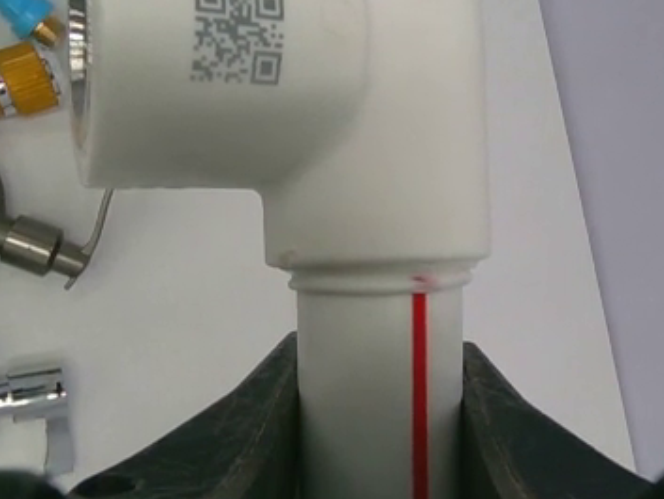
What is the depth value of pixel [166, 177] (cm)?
9.5

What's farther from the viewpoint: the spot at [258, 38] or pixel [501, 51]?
pixel [501, 51]

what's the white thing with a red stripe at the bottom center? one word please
pipe

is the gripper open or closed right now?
it's closed around the white thing it's holding.

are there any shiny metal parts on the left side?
yes, there are

